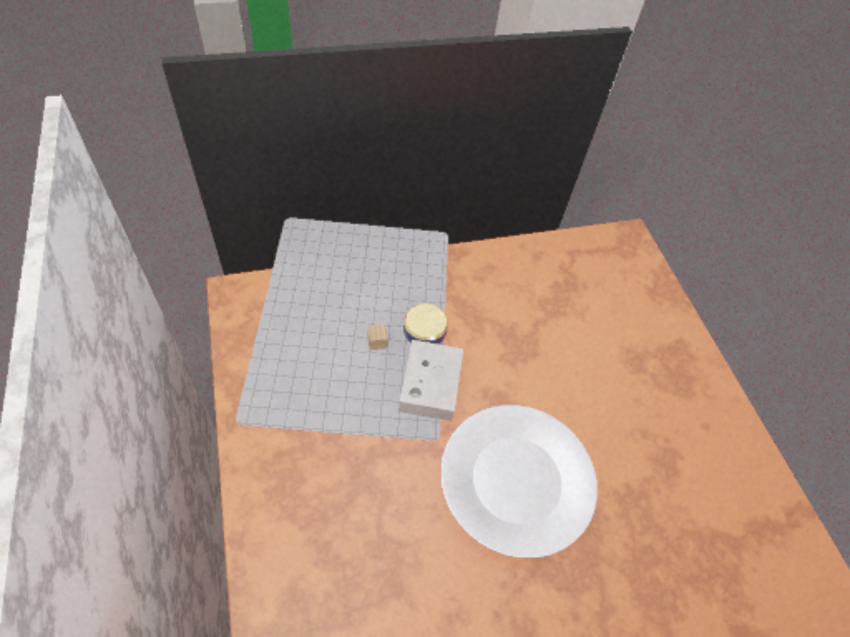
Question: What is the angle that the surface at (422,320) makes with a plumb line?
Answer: about 90°

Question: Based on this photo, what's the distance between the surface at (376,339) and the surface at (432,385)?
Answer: about 14.0 cm

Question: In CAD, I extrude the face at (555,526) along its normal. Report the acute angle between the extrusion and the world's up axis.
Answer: about 16°

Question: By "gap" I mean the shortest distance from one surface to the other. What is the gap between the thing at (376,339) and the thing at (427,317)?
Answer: about 3.6 cm

